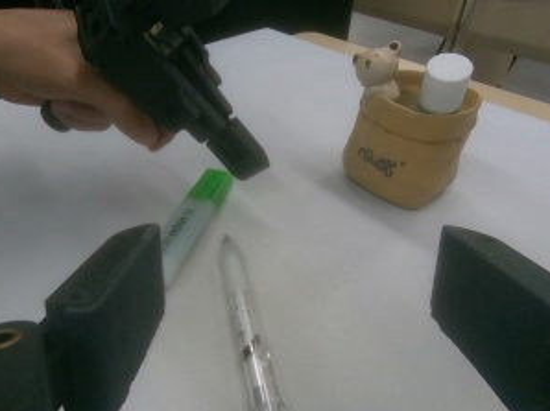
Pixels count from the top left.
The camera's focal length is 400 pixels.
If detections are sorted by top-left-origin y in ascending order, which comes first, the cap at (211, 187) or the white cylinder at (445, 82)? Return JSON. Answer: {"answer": "the white cylinder"}
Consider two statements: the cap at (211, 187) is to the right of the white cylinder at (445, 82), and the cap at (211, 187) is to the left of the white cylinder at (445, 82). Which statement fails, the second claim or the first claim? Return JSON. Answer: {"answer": "the first claim"}
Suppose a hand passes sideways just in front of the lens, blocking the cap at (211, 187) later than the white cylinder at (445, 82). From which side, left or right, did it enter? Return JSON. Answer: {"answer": "right"}
